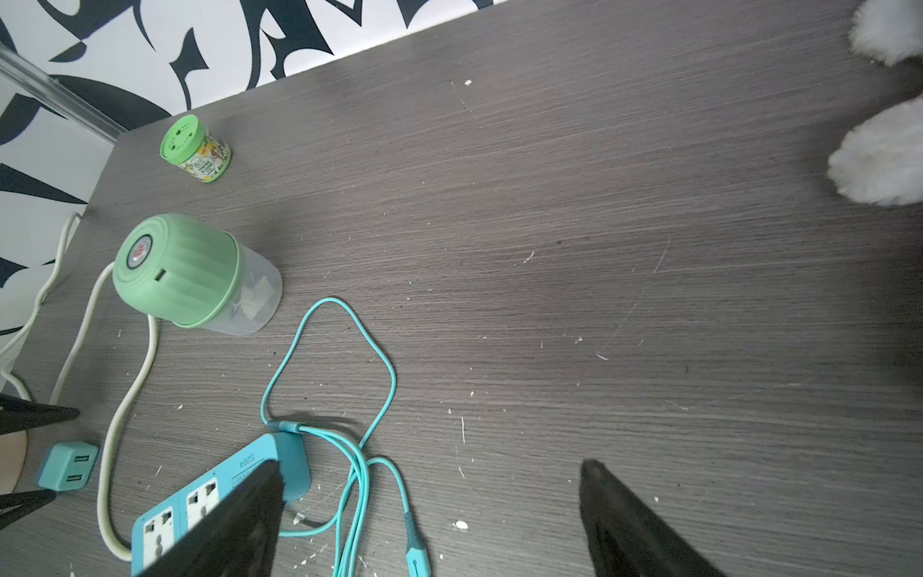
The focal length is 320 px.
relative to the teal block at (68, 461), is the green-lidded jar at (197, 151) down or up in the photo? up
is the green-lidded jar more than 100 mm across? Nope.
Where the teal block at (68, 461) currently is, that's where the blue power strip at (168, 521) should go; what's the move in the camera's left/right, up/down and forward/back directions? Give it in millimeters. left by 170, up by 10, forward by 74
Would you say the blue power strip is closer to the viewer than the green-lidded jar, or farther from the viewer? closer
